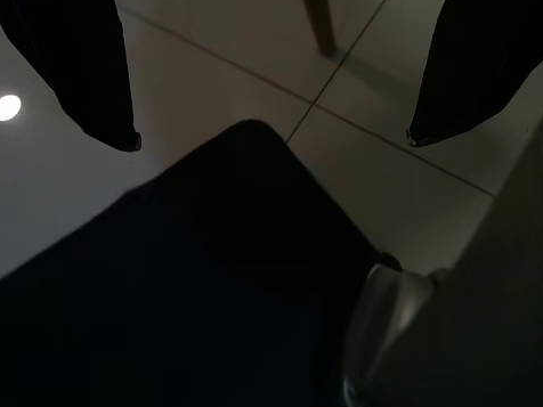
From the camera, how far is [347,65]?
2.471ft

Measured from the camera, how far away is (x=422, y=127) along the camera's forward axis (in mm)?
115

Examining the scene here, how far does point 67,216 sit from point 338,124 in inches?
17.73

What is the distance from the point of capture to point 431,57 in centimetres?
10.2

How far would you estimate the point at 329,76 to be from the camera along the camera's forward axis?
0.748m

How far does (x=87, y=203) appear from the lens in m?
0.702

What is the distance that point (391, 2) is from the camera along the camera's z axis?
0.792 metres

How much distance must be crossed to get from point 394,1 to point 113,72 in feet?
2.650

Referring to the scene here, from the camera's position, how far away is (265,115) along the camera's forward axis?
75.2 cm

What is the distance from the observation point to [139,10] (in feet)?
2.662

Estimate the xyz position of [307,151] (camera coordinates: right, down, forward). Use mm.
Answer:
(55, -83, 725)

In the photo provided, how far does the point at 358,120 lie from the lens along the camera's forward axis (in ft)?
2.365

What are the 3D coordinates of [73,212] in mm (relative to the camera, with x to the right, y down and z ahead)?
(-314, 15, 698)

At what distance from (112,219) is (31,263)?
0.463 feet

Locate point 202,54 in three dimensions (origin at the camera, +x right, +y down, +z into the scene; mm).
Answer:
(-121, -261, 782)

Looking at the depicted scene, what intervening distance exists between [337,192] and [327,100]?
0.151 meters
